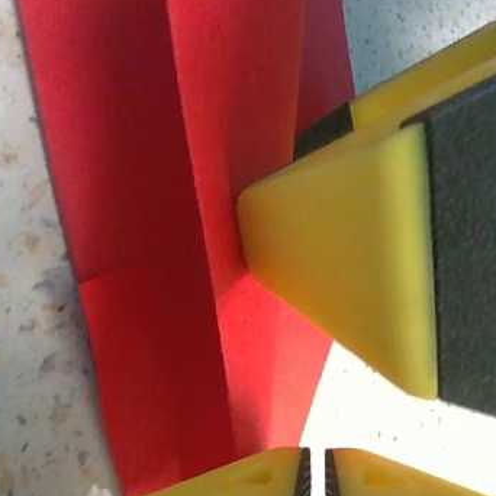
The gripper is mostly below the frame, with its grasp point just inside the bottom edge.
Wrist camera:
How should I move, left or right, to get my gripper in line with the sheet at (137, 138)? Left.
Please report the distance between the lens and the sheet at (137, 138). About 9.2 centimeters.
Determine the vertical component, in the gripper camera image, of the sheet at (137, 138)'s offset from the gripper's pointing line. 5.0 centimeters up.
